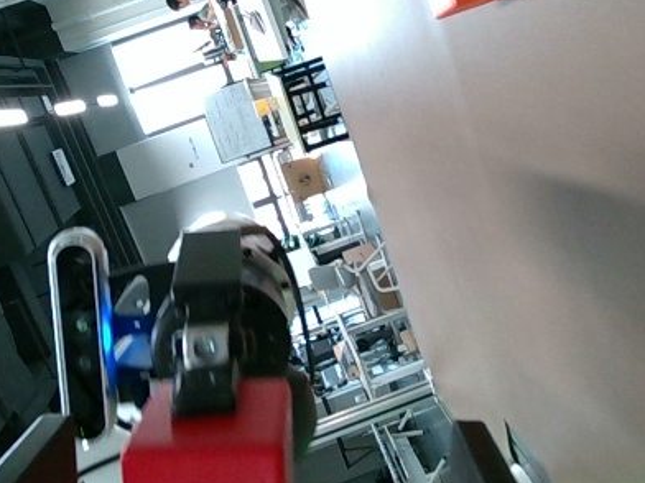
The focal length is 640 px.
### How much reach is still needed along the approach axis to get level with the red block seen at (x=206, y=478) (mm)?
54 millimetres.

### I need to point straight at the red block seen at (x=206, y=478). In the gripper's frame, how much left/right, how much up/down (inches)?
1.0 inches to the left, 1.7 inches down.

